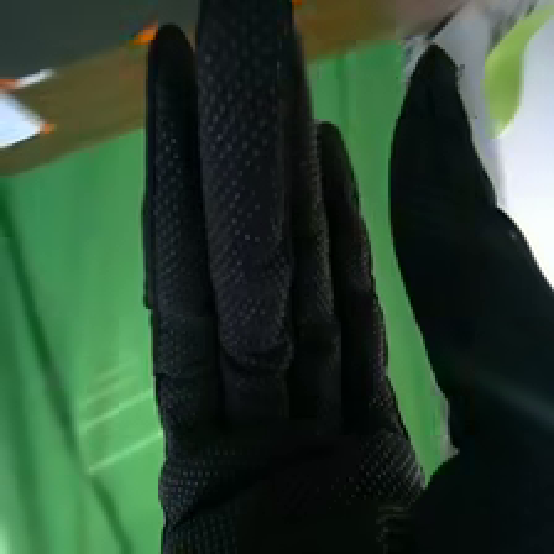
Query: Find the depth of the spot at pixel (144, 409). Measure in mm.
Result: 1178
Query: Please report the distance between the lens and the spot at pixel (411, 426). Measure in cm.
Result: 121.8
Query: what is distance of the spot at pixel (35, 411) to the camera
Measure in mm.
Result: 1100
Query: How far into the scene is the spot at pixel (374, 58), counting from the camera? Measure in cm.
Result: 118.3
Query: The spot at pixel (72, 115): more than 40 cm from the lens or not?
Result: No.
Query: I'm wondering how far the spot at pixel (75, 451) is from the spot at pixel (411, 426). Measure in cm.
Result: 141.9
